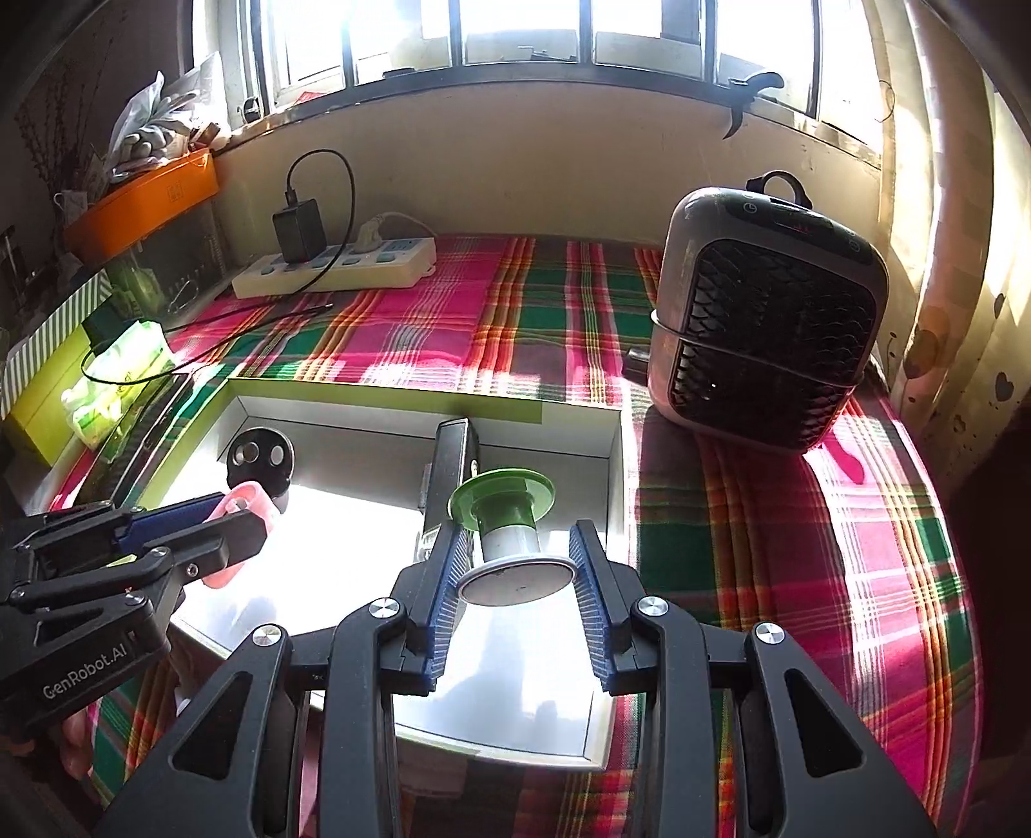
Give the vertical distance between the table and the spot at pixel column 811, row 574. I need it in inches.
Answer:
Its height is 0.0 in.
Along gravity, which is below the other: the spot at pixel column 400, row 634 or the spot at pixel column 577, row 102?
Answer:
It's the spot at pixel column 400, row 634.
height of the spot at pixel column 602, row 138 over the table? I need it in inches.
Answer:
Its height is 5.0 in.
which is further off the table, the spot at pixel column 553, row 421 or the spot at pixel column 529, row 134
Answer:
It's the spot at pixel column 529, row 134.
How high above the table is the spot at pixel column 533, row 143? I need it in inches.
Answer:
It's 4.7 in up.
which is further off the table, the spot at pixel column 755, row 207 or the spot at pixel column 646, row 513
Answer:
It's the spot at pixel column 755, row 207.
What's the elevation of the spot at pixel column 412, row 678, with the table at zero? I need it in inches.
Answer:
It's 3.1 in up.
